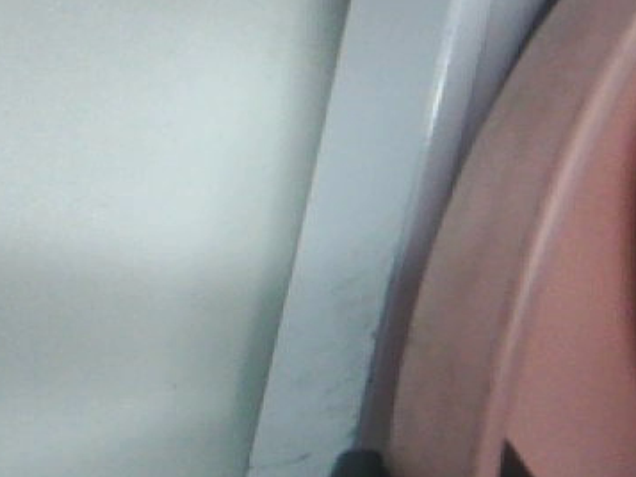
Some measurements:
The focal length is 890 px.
The spot at pixel (x=205, y=191) is at a depth of 6.4 inches.
The actual distance between the spot at pixel (x=282, y=257) and the spot at pixel (x=205, y=191) is close to 0.8 inches.
A straight line from the spot at pixel (x=211, y=463) to the spot at pixel (x=469, y=22) would be 3.9 inches long.
The spot at pixel (x=59, y=397) and the spot at pixel (x=120, y=356) sit about 0.5 inches from each other.
Seen from the camera, the spot at pixel (x=211, y=463) lies at a depth of 6.8 inches.
